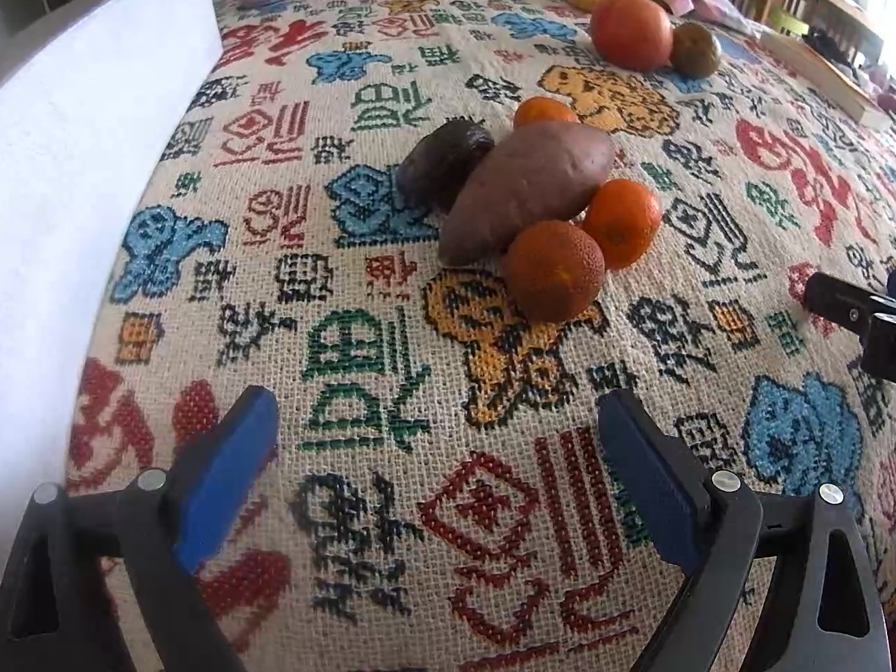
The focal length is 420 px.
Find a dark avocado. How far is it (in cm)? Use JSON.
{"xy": [445, 164], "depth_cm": 14.8}
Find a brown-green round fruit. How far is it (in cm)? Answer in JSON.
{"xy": [697, 48], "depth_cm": 24.9}
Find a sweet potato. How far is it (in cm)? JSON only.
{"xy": [527, 191], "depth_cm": 13.4}
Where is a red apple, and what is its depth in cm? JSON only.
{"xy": [631, 30], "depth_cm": 24.2}
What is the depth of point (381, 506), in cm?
10.1
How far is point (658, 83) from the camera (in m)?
0.264
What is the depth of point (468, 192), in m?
0.140
